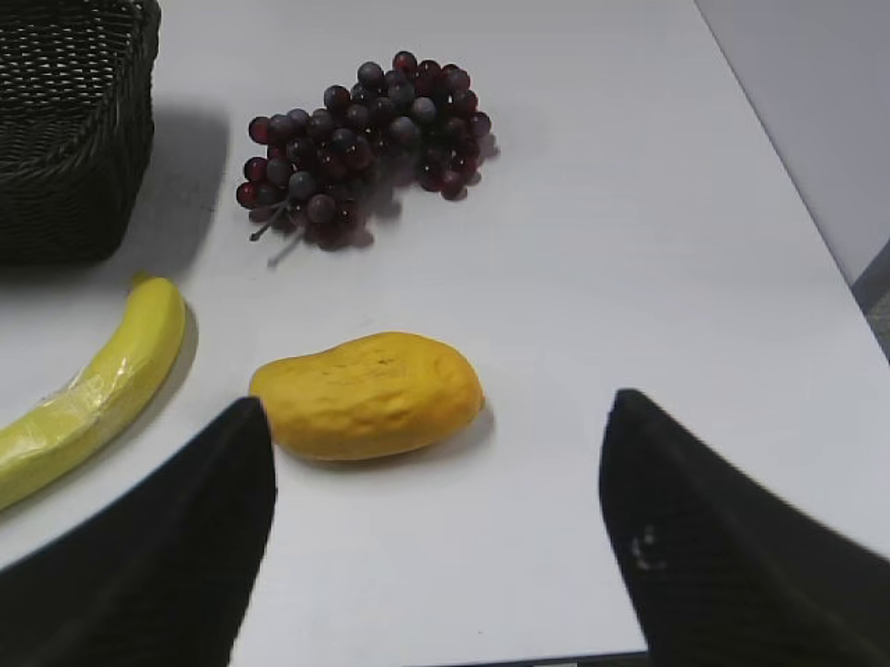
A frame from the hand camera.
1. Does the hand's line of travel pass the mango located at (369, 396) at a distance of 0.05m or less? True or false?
False.
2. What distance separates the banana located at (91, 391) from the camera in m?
Around 0.345m.
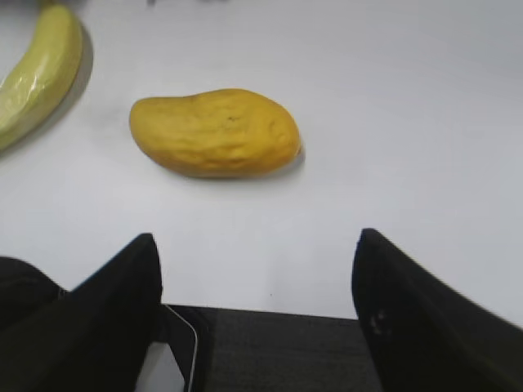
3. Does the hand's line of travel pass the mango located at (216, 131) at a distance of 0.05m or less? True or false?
True.
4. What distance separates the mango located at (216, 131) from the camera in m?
Around 0.252m.
